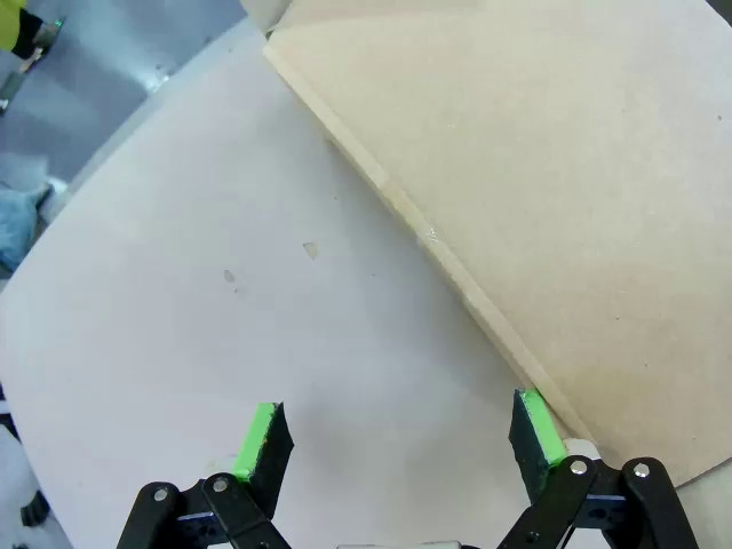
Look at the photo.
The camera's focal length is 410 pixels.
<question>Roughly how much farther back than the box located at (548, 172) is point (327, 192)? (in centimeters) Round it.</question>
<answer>Point (327, 192) sits 14 cm further back.</answer>
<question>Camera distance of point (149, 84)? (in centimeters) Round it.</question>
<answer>138 cm, roughly.</answer>
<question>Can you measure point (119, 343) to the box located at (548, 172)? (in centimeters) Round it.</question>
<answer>Looks like 31 cm.</answer>
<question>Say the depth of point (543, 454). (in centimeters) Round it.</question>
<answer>Roughly 10 cm from the viewpoint.</answer>
